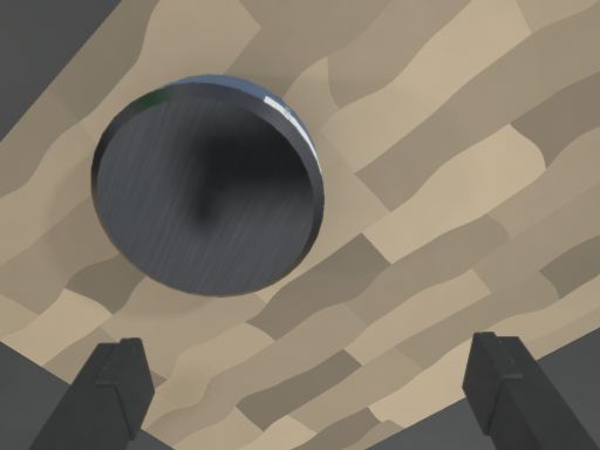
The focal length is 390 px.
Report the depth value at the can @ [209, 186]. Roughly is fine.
0.14 m
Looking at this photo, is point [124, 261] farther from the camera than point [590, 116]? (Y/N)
Y
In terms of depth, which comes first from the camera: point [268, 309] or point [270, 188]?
Point [270, 188]
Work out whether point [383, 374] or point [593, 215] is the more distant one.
Point [383, 374]
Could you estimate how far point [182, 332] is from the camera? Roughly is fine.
0.21 m
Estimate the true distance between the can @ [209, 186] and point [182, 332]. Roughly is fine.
0.11 m
